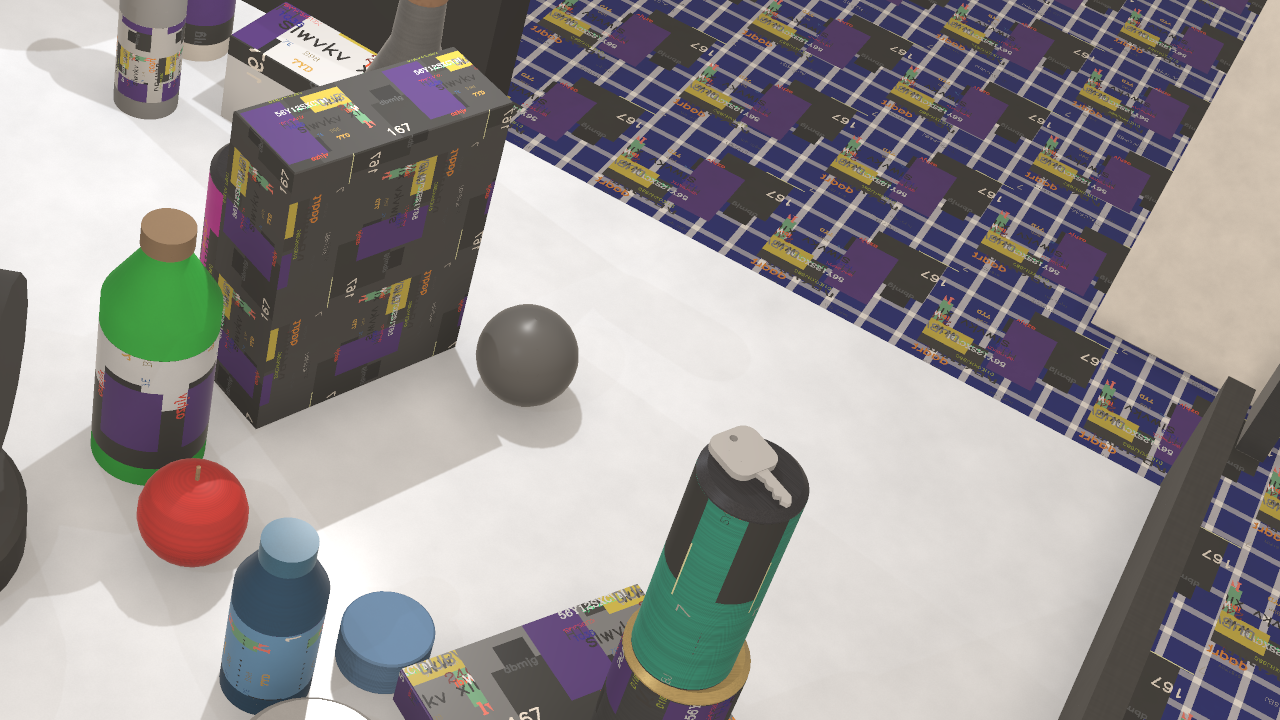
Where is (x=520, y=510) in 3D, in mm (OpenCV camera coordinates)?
(-74, 94, 1204)

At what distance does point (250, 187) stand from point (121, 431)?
161 mm

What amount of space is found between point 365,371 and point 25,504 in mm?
243

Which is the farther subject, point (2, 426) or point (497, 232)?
point (497, 232)

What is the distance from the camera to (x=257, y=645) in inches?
39.84

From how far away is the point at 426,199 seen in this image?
1159mm

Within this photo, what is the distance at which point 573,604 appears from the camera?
1161 mm

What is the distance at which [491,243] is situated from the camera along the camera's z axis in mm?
1378

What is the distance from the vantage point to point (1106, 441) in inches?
103.75

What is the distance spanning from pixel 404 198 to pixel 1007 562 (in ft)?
1.519

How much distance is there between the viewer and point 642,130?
2.888 m

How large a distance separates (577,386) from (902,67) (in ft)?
6.594

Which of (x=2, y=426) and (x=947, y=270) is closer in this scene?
(x=2, y=426)

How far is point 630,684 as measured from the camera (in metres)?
0.955

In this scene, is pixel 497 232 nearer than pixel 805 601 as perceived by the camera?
No

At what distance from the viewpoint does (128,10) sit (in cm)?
132.6

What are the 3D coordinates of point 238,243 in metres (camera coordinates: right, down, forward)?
(-0.235, -0.068, 1.134)

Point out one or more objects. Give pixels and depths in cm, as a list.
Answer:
- key (748,459): 86.9 cm
- bottle (275,618): 99.6 cm
